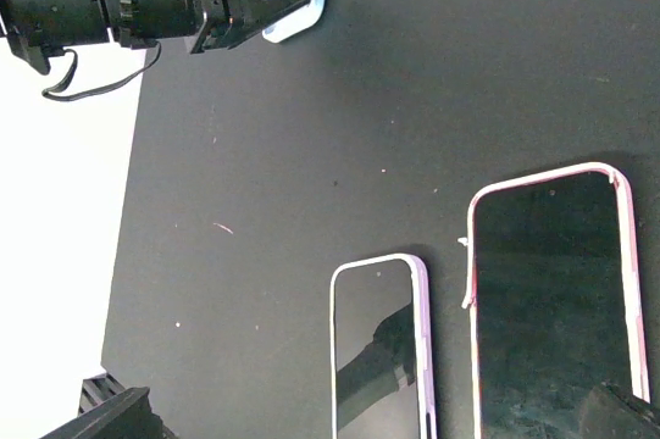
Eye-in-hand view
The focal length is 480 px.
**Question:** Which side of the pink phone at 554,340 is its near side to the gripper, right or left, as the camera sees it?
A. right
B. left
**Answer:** B.

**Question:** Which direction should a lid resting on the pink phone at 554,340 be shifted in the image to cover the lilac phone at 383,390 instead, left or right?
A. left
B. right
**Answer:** A.

